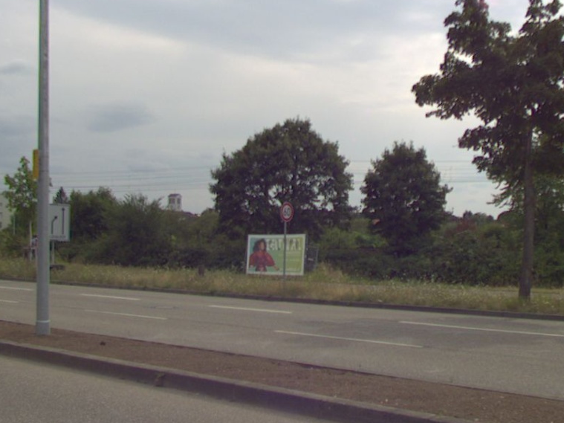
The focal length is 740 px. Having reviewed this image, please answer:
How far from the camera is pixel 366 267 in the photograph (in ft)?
168

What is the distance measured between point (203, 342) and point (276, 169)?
4037 centimetres

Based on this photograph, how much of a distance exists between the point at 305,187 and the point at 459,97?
3444 cm

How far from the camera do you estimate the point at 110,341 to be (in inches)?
472

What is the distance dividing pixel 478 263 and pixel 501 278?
1.84m

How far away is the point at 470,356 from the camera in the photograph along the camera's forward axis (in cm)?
1059

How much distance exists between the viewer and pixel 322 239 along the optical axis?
176 feet

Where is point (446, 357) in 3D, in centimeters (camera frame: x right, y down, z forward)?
(237, 204, 1060)

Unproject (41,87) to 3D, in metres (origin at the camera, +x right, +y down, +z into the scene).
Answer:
(-3.29, -1.65, 10.23)

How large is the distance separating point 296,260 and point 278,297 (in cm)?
816

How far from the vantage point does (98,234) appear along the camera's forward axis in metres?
60.8

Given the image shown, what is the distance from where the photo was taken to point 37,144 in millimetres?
10230

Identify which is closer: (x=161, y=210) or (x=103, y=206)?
(x=161, y=210)

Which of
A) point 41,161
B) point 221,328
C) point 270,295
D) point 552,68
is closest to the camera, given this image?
point 41,161

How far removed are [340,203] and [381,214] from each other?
124 inches

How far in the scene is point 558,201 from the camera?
51.1 metres

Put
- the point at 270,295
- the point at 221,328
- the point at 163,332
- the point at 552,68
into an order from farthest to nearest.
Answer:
the point at 270,295 → the point at 552,68 → the point at 221,328 → the point at 163,332

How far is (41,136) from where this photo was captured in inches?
401

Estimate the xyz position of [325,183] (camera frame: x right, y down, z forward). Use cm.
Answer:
(317, -198, 5327)

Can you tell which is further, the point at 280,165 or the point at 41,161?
the point at 280,165

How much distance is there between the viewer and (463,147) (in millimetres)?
21359

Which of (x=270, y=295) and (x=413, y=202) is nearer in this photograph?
(x=270, y=295)

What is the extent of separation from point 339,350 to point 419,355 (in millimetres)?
1247
